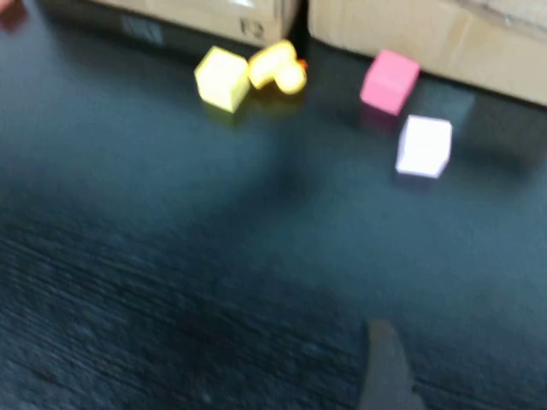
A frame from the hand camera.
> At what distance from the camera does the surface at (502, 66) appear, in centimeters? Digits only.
48.7
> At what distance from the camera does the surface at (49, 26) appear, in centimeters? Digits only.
53.9
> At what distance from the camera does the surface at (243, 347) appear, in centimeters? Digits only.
41.2
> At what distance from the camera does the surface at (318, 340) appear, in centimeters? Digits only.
41.5
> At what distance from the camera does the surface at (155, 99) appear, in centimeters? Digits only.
50.9
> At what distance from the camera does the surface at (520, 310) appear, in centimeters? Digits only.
43.1
